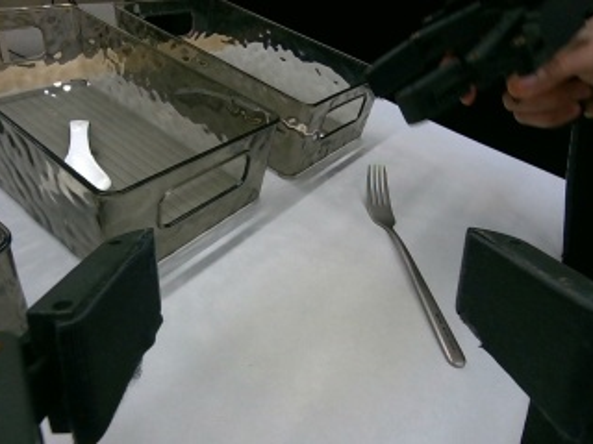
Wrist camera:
camera range to the point at [406, 324]:
28.2 centimeters.
range to the point at [50, 84]:
39.9 centimeters.
the point at [214, 89] z distance from camera:
32.6 centimeters.
